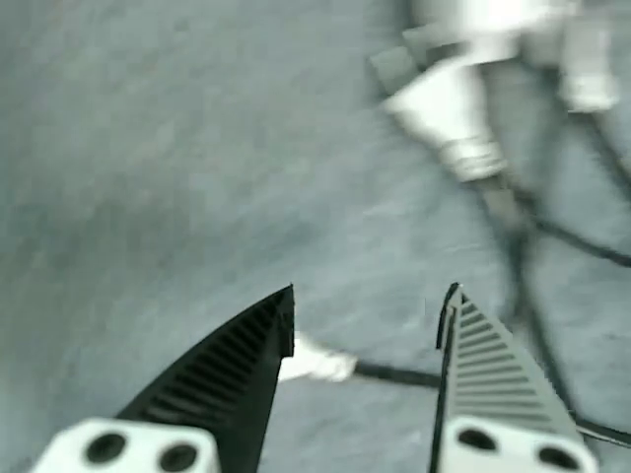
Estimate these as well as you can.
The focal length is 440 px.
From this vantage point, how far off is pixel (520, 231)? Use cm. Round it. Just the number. 16
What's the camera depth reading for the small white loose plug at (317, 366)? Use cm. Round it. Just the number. 17
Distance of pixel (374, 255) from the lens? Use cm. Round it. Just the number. 16
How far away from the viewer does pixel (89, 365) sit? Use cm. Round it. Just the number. 19
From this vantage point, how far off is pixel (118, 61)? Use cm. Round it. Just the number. 16
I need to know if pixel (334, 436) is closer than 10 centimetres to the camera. no
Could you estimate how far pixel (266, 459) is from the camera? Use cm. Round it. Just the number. 19
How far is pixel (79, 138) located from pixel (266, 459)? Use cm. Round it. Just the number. 15
